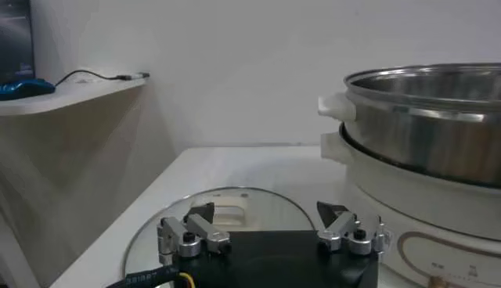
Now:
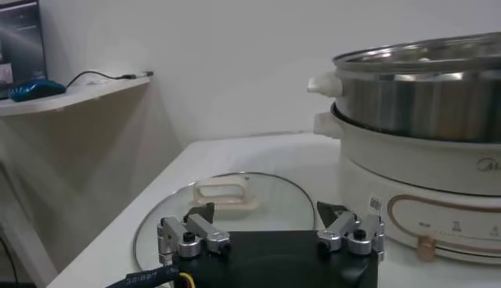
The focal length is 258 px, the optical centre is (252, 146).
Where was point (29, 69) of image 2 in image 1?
[15, 62]
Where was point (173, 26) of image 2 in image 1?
[173, 27]
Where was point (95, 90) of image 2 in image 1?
[88, 92]
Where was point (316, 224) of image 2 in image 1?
hidden
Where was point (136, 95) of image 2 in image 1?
[130, 96]
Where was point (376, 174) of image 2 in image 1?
[387, 207]
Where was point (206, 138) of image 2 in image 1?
[201, 144]
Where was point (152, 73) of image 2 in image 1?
[148, 75]
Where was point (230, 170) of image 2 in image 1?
[227, 183]
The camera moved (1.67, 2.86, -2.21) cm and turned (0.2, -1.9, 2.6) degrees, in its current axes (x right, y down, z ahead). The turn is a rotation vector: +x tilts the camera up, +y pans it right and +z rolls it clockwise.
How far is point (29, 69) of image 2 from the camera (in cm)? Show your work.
In image 1: (15, 62)
Lens distortion: small
Without the rotation = (15, 62) rotated by (-0.2, 1.9, -2.6) degrees = (27, 76)
Disparity in y = 76 − 69 = 7 px, too small to triangulate
Estimated depth ≈ 75.2 cm
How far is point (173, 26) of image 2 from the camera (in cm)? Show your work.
In image 1: (173, 27)
Lens distortion: small
Without the rotation = (173, 27) rotated by (-0.2, 1.9, -2.6) degrees = (177, 33)
Disparity in y = 33 − 26 = 7 px, too small to triangulate
Estimated depth ≈ 67.9 cm
